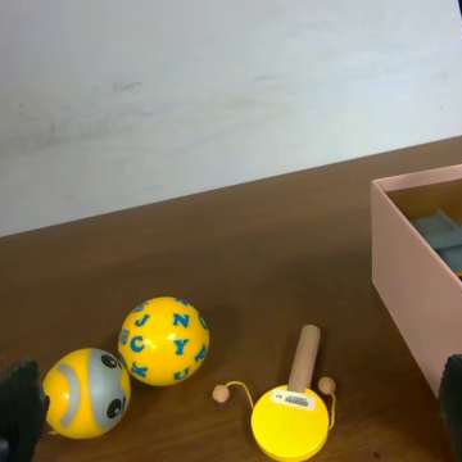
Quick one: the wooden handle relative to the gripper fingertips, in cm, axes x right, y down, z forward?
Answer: (4.8, 4.7, 21.7)
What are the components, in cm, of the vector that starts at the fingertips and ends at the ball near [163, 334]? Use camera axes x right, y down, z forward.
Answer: (-5.5, 3.5, 18.6)
